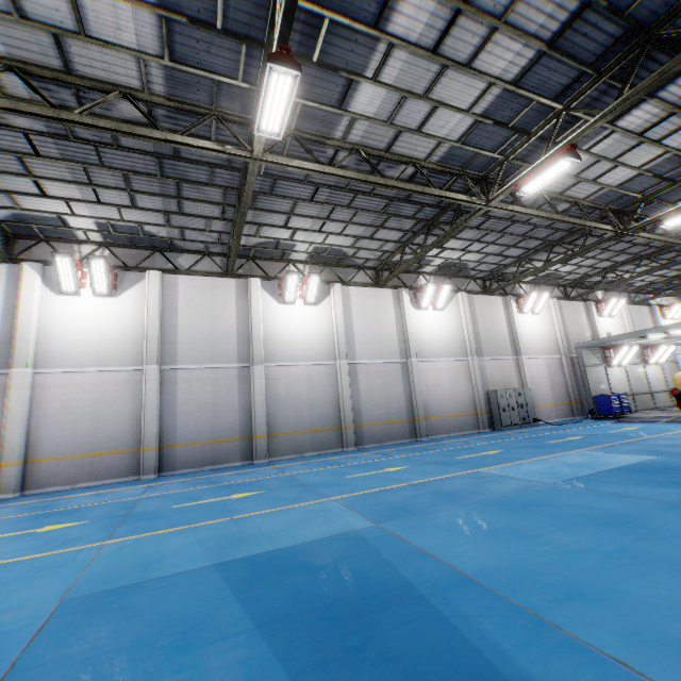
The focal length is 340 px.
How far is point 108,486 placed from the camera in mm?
11281

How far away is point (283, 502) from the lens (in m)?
7.22

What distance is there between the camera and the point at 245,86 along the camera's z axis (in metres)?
7.68

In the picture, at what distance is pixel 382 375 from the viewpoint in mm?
17062

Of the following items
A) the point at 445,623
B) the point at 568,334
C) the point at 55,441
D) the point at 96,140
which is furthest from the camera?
the point at 568,334

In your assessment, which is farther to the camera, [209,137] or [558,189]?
[558,189]

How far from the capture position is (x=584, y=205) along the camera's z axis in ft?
45.0

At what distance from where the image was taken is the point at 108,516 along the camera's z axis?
7.36 m

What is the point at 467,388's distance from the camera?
62.1ft

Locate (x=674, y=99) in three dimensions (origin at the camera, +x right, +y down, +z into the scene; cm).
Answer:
(895, -647, 914)

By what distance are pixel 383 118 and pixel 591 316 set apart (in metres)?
23.3

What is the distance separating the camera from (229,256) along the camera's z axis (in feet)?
48.6

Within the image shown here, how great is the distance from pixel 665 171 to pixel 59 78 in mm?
18295

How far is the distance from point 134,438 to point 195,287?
6.36 meters

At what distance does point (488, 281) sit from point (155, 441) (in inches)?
785

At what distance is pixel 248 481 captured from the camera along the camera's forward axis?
10.0 metres

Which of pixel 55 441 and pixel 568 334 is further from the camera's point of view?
pixel 568 334

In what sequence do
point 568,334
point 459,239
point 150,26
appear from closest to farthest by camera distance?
point 150,26
point 459,239
point 568,334

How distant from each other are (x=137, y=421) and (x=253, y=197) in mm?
9216

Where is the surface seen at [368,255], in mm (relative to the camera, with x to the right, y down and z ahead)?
(1401, -4204, 16922)

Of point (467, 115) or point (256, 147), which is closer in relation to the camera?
point (256, 147)

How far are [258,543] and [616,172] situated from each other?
15.8m

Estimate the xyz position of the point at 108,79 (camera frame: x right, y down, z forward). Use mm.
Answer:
(-5001, -5619, 7324)
